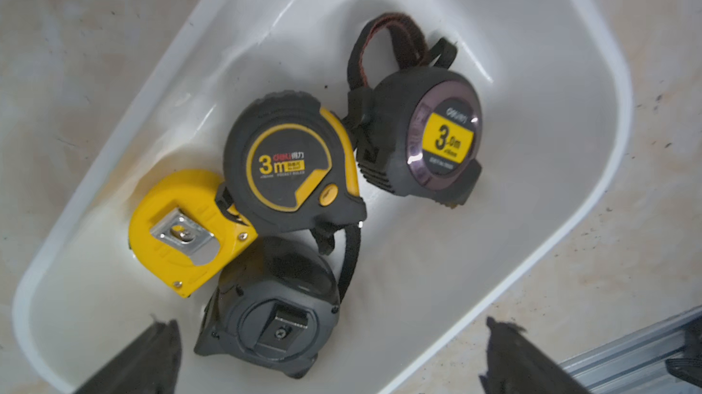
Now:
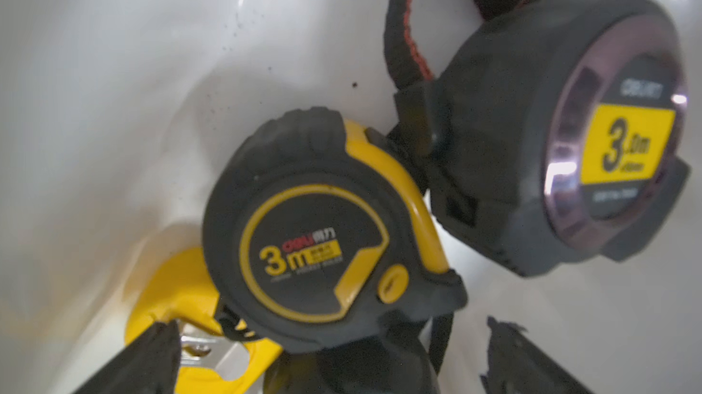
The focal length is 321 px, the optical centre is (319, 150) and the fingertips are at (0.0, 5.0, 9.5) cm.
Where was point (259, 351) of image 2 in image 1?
[226, 246]
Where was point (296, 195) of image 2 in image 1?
[288, 128]
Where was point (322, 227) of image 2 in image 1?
[298, 150]
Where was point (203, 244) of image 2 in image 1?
[225, 146]
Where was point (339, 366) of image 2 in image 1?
[280, 264]
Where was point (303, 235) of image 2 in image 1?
[286, 153]
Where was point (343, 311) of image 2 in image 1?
[297, 207]
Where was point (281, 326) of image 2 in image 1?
[258, 210]
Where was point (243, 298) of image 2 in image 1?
[241, 186]
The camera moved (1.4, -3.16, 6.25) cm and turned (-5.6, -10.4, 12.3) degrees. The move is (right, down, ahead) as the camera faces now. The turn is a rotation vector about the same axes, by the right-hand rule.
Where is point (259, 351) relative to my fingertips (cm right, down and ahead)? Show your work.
In image 1: (226, 246)
Lens distortion: small
With the camera's turn undone = (226, 246) rotated by (5.6, 10.4, -12.3) degrees = (306, 221)
Disparity in y = 221 - 351 = -130 px
Pixels from centre = 221 - 150 = 71 px
Depth = (focal length · move down - pixels from centre · move ahead) / disparity = (321 · (-3.16) - 71 · 6.25) / (-130) = (-1014.36 - 443.75) / (-130) = -1458.11 / (-130) = 11.2 cm
Right of the camera ≈ -2.1 cm
Down from the camera ≈ 6.5 cm
Offset = (right, down, depth) - fingertips = (-2.1, 6.5, 11.2) - (0.0, 5.0, 9.5) = (-2.1, 1.5, 1.7) cm
Between the fingers? no
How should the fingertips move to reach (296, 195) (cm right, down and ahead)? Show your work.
In image 1: (288, 128)
Lens distortion: small
With the camera's turn undone = (288, 128) rotated by (5.6, 10.4, -12.3) degrees = (339, 97)
Disparity in y = 97 - 195 = -98 px
Pixels from centre = 97 - 150 = -53 px
Depth = (focal length · move down - pixels from centre · move ahead) / disparity = (321 · (-3.16) - (-53) · 6.25) / (-98) = (-1014.36 - (-331.25)) / (-98) = -683.11 / (-98) = 7.0 cm
Right of the camera = (x - centre x) · depth / focal length = (296 - 319) · 7.0 / 321 = -0.5 cm
Down from the camera = (y - centre y) · depth / focal length = (195 - 150) · 7.0 / 321 = 1.0 cm
Offset = (right, down, depth) - fingertips = (-0.5, 1.0, 7.0) - (0.0, 5.0, 9.5) = (-0.5, -4.0, -2.5) cm
Between the fingers? no
